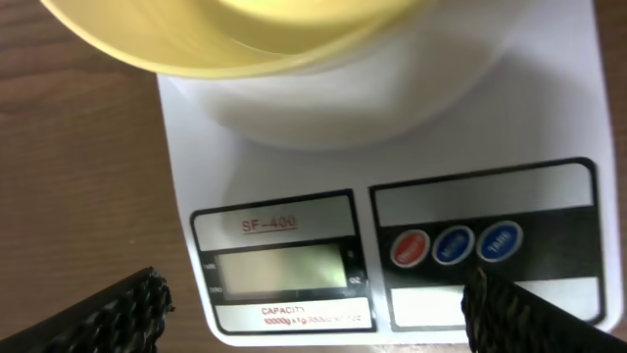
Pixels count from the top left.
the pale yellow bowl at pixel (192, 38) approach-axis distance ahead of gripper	2 centimeters
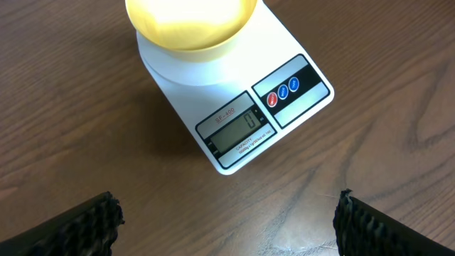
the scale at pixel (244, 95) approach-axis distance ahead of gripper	16 centimeters
